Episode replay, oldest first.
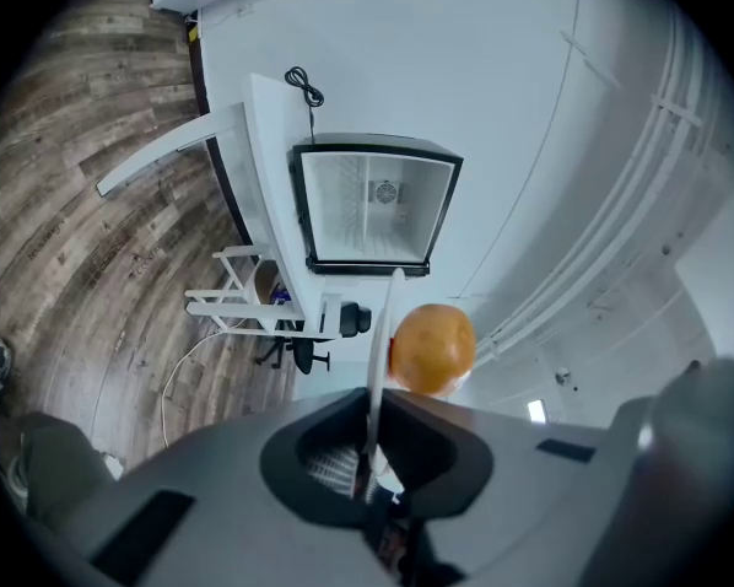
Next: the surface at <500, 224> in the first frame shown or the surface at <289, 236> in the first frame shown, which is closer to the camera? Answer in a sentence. Of the two, the surface at <500, 224> in the first frame shown and the surface at <289, 236> in the first frame shown, the one nearest the camera is the surface at <289, 236> in the first frame shown.
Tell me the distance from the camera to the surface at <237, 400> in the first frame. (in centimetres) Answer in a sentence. The surface at <237, 400> in the first frame appears at a camera distance of 115.4cm.
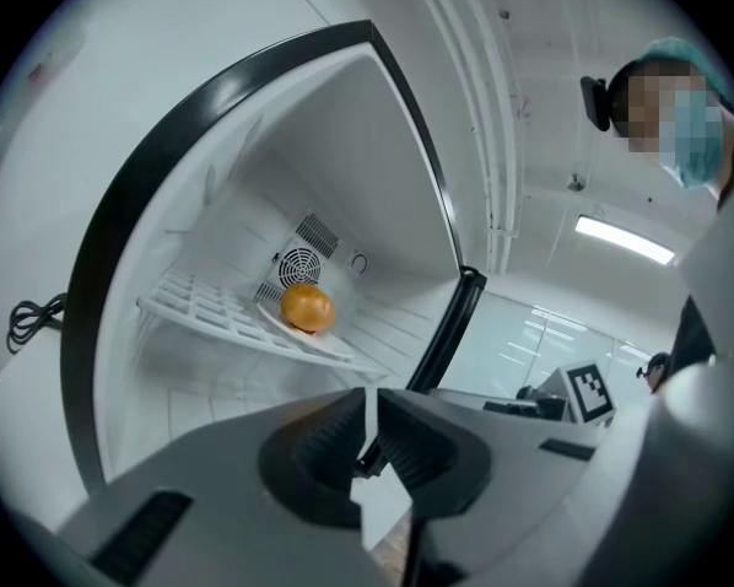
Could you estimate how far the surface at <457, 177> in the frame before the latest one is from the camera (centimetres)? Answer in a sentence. The estimated depth of the surface at <457, 177> in the frame before the latest one from the camera is 45.6cm.
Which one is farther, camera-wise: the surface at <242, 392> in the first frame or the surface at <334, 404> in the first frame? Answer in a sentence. As for the surface at <242, 392> in the first frame and the surface at <334, 404> in the first frame, the farther away is the surface at <242, 392> in the first frame.
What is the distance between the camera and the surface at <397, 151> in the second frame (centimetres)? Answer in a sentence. From where the picture was taken, the surface at <397, 151> in the second frame is about 16.8cm away.
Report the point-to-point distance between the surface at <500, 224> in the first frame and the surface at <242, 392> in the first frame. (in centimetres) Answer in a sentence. Taking depth into account, the surface at <500, 224> in the first frame and the surface at <242, 392> in the first frame are 252.5cm apart.
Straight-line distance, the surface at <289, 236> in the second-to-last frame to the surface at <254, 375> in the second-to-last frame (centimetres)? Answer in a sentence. The distance from the surface at <289, 236> in the second-to-last frame to the surface at <254, 375> in the second-to-last frame is 154.4cm.
